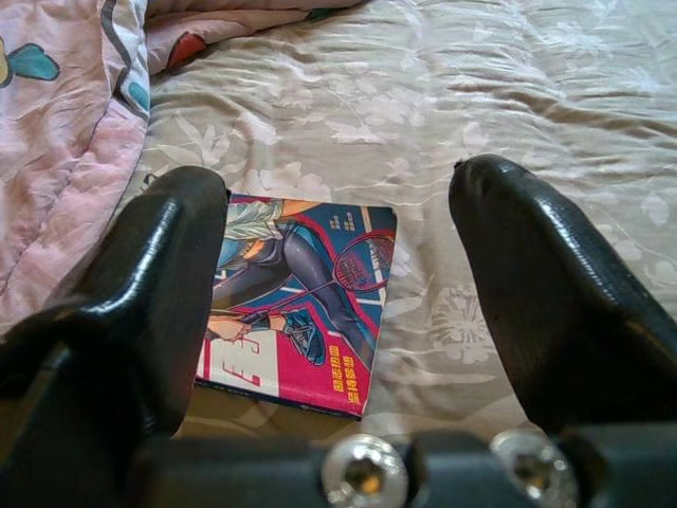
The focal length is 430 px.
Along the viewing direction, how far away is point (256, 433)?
25.6 cm

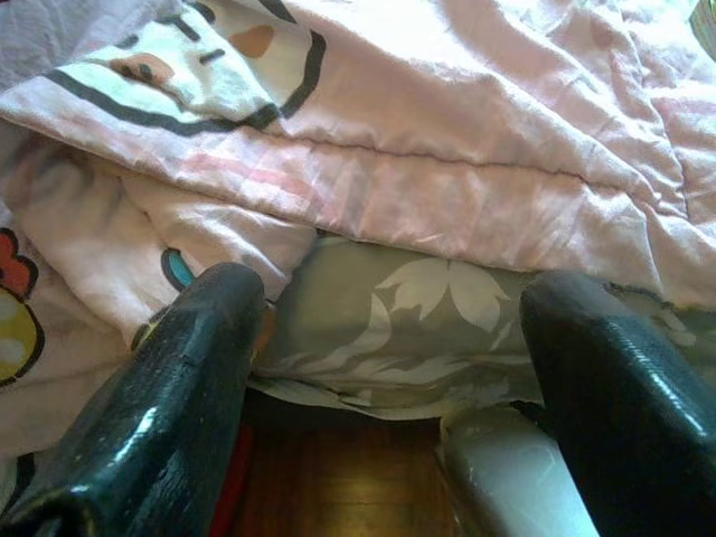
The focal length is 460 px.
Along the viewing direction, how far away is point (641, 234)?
22.8 cm

